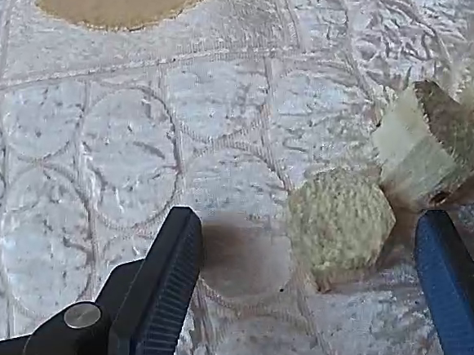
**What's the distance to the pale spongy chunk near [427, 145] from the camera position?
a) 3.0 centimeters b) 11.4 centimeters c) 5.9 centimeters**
b

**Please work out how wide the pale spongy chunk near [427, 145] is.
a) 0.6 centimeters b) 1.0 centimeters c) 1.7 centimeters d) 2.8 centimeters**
d

